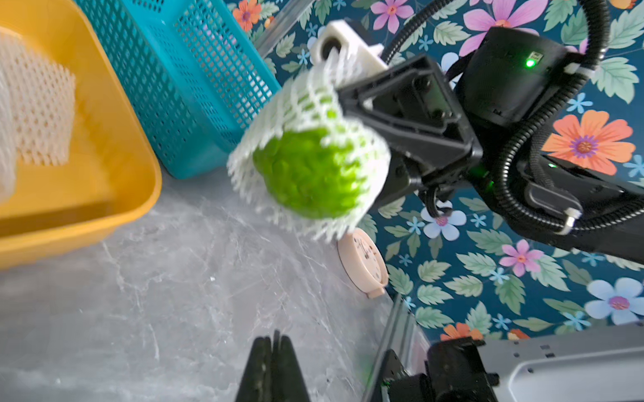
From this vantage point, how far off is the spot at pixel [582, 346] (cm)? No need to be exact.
35cm

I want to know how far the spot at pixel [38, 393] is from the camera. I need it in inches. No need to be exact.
6in

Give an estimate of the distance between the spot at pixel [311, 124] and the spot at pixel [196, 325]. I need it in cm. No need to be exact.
22cm

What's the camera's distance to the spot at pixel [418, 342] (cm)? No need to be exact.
70cm

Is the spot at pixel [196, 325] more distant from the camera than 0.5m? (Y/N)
N

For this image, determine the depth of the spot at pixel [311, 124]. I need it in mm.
139mm

